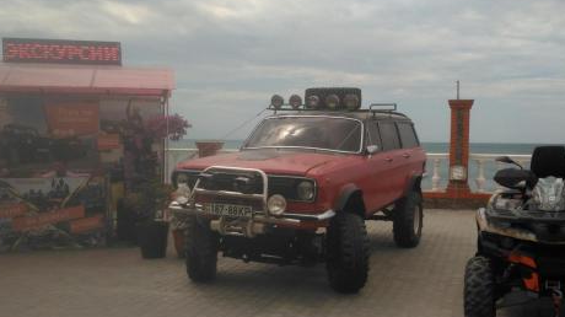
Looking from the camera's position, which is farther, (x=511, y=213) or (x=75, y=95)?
(x=75, y=95)

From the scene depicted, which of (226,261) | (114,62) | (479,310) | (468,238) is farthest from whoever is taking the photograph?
(114,62)

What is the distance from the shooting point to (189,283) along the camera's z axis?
6991 millimetres

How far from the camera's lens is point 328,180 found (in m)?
6.01

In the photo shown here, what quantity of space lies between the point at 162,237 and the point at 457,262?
443 cm

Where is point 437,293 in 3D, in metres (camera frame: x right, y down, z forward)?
(1.87, 1.62, 6.51)

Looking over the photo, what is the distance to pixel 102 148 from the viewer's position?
951 cm

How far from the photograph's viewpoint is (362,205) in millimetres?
6827

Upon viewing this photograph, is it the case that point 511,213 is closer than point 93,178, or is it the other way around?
point 511,213

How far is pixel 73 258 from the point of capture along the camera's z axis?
8.44 m

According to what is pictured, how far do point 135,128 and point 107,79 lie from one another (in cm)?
95

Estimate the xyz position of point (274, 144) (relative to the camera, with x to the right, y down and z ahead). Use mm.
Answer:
(-106, -192, 7527)

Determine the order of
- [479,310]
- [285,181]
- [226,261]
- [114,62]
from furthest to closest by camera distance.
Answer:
[114,62], [226,261], [285,181], [479,310]

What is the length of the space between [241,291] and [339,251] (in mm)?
1358

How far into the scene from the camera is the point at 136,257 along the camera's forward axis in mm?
8452

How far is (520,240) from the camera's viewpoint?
15.8 ft

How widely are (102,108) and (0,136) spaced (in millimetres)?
1650

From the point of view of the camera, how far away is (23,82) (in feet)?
29.6

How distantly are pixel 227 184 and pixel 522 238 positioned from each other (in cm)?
316

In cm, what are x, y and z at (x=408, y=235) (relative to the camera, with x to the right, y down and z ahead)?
(208, 127, 896)

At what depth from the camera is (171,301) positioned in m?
6.24

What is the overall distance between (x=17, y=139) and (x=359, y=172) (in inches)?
230

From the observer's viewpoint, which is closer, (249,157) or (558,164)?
(558,164)
